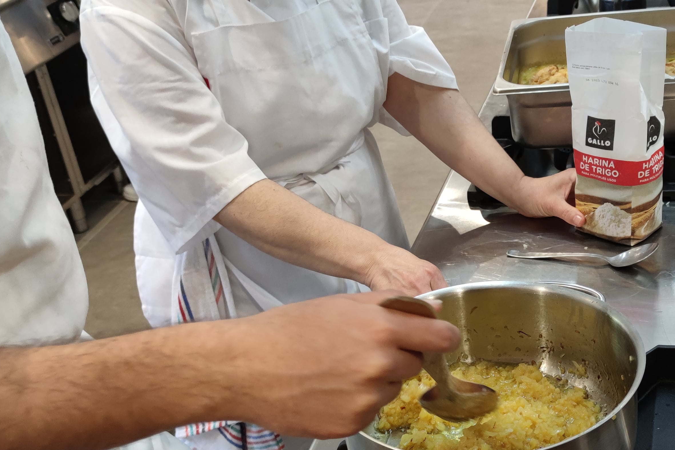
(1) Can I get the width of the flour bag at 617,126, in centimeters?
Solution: about 10.4 centimeters
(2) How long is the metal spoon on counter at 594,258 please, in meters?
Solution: about 0.183 meters
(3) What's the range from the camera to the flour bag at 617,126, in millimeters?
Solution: about 1161 millimeters
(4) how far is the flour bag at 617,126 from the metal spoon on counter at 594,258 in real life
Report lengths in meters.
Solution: about 0.178 meters
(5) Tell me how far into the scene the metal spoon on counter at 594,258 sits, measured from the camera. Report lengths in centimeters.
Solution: about 126.5 centimeters
